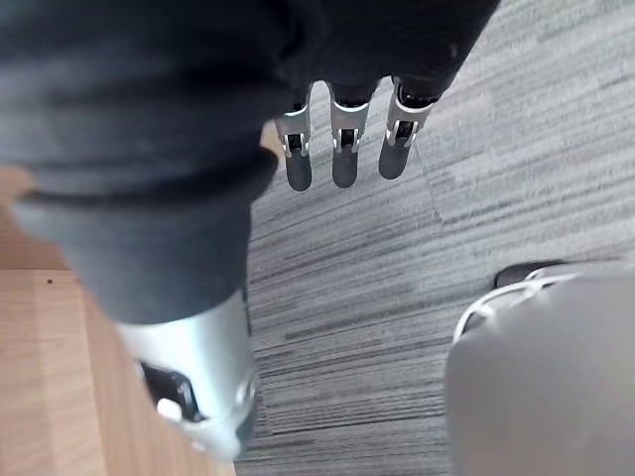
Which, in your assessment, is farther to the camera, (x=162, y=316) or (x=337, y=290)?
(x=337, y=290)

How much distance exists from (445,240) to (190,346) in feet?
1.804

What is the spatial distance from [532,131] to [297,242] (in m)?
0.470

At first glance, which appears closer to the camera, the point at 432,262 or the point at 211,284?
the point at 211,284

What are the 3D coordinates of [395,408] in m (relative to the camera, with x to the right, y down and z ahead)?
(0.161, 0.296, 0.562)

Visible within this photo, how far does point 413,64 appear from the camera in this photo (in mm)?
62

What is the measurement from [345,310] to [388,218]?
20.4 centimetres

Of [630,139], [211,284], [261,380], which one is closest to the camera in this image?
[211,284]

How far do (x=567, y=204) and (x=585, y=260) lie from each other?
3.61 inches

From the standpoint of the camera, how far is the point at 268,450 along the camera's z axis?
26.00 inches

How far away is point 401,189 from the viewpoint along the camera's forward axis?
0.583m

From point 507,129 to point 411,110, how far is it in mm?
509

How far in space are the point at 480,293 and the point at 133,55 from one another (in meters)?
0.588

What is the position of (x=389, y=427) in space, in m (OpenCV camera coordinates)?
(0.151, 0.334, 0.564)

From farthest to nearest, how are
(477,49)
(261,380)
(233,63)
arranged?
(261,380), (477,49), (233,63)

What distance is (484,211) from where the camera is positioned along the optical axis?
0.525 m

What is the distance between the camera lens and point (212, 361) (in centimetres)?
8.0

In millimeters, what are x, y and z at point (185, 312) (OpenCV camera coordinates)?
(-28, 14, 67)

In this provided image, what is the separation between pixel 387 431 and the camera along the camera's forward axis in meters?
0.565

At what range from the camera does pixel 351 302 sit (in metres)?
0.608

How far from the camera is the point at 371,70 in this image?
2.44 inches

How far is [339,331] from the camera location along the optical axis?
2.016 ft

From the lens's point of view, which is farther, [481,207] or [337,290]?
[337,290]
